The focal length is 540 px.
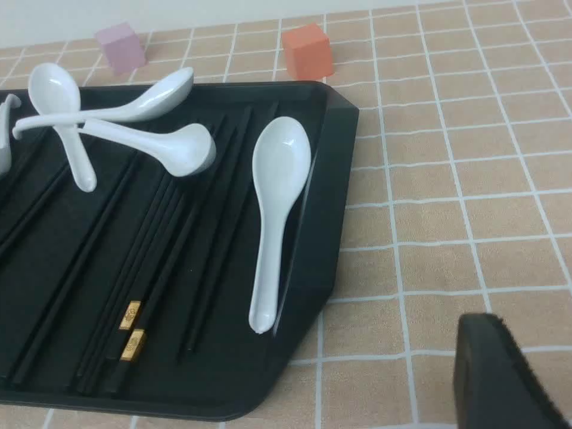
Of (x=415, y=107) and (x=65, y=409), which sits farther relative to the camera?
(x=415, y=107)

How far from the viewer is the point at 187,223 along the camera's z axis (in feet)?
1.351

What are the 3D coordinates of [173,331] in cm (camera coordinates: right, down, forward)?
(-7.0, 7.4, 34.5)

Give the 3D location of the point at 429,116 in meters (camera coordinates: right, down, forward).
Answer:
(0.128, -0.087, 0.474)

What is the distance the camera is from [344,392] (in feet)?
0.983

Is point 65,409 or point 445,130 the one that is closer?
point 65,409

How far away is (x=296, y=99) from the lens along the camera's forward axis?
0.508 metres

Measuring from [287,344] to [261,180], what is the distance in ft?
0.449

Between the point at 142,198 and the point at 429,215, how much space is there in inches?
8.93

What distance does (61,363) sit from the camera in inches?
13.49

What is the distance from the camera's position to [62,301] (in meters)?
0.378

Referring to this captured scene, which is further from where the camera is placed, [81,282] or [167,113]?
[167,113]

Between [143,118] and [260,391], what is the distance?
0.932 feet

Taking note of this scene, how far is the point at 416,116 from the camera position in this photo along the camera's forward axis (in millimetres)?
477

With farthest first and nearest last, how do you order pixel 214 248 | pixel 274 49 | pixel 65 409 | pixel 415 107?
pixel 274 49 > pixel 415 107 > pixel 214 248 > pixel 65 409

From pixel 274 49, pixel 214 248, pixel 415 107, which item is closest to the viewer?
pixel 214 248

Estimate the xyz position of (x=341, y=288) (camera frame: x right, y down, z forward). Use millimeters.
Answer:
(36, 48, 352)

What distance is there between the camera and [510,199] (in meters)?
0.385

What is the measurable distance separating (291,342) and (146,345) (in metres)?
0.100

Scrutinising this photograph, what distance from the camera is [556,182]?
389 mm

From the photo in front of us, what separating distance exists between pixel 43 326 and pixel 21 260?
3.01 inches

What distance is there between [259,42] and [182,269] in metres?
0.344

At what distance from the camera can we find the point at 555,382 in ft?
0.924
